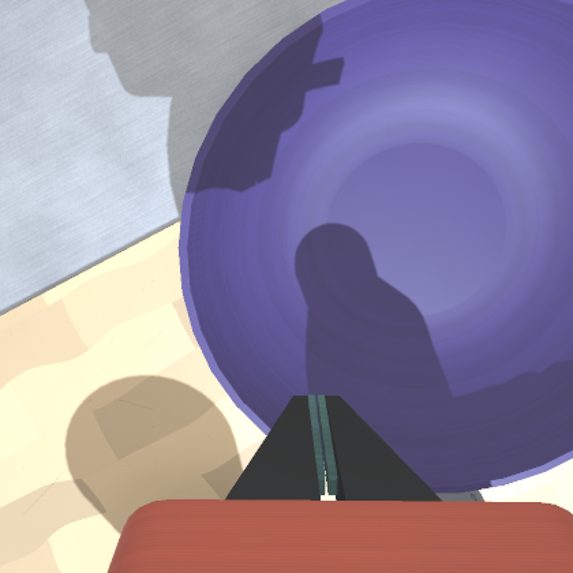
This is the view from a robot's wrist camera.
Prompt: How far would the fingers have to move in a straight line to touch the bowl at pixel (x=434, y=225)?
A) 0.104 metres B) 0.160 metres C) 0.068 metres D) 0.247 metres
Response: A)

Prompt: Would the spot at pixel (x=205, y=450) remain out ahead of the end effector after it moves 0.053 metres forward?
A) No B) Yes
Response: B)

Prompt: Along the hand's up/down axis, how far is the spot at pixel (x=205, y=450) from the gripper's pointing line?
A) up by 0.082 metres B) down by 0.082 metres
Response: B)

Prompt: Left or right of the claw is the spot at pixel (x=205, y=450)?
A) right B) left
Response: B)

